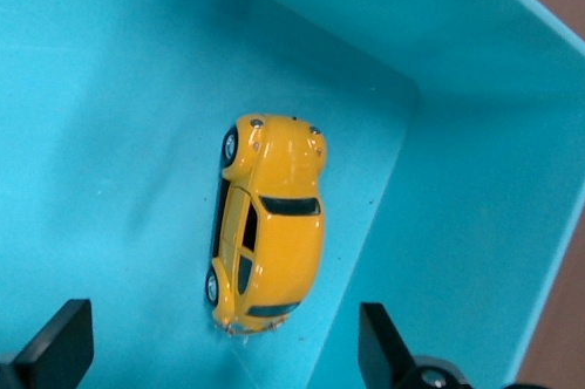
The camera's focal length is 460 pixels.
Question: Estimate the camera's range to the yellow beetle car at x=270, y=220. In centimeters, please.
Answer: Depth: 19.6 centimeters.

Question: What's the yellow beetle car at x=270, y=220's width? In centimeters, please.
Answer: About 5.2 centimeters.

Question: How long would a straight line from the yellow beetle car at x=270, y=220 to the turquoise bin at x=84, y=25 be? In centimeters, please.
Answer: Around 11.3 centimeters.

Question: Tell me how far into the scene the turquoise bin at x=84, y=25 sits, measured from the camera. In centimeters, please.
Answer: I'd estimate 18.6 centimeters.

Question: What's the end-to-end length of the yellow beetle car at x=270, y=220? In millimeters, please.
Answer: That's around 103 millimeters.

